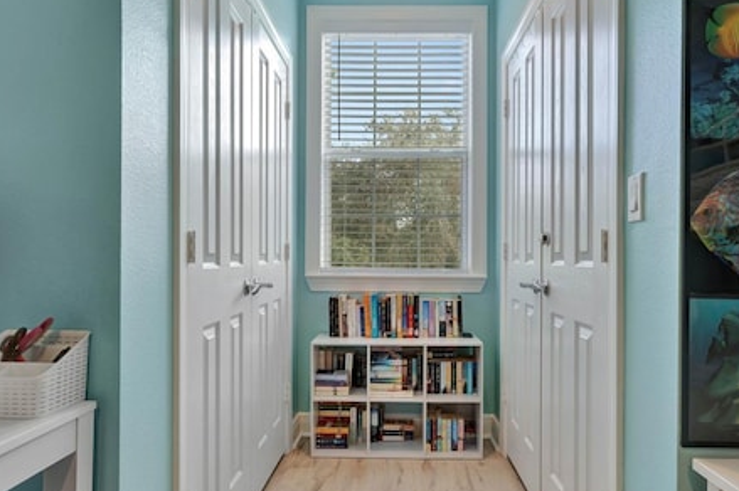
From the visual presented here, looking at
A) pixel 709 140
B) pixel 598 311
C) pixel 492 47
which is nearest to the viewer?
pixel 709 140

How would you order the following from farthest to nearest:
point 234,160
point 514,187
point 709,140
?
point 514,187 → point 234,160 → point 709,140

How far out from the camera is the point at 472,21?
10.6 ft

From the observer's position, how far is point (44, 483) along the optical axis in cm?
114

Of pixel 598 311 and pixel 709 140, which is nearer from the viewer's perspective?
pixel 709 140

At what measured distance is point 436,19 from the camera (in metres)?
3.22

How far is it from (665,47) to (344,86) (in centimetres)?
231

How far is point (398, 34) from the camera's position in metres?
3.25

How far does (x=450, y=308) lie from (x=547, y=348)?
3.36 feet

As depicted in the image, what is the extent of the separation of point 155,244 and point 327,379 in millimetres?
1745

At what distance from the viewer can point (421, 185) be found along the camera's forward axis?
327 centimetres

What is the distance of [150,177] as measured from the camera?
1.36 meters

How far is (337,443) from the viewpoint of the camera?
292 cm

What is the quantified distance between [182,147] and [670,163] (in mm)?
1193

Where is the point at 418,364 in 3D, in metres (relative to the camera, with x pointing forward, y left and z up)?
(3.00, -0.27, -0.64)

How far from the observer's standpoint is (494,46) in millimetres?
3189

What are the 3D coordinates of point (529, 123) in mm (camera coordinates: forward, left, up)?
(2426, -699, 531)

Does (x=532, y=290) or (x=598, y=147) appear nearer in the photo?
(x=598, y=147)

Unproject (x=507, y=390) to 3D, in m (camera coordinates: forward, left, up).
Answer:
(2.86, -0.72, -0.75)

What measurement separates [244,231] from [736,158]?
1590 millimetres

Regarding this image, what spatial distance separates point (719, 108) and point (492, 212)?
2.13 metres

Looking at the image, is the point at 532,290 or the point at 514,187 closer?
the point at 532,290

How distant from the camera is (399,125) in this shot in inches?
129
